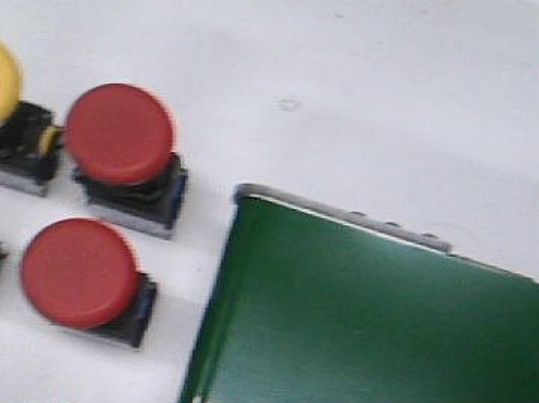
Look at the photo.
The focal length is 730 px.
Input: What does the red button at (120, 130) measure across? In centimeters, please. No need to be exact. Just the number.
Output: 4
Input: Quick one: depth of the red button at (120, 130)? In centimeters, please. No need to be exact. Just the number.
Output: 26
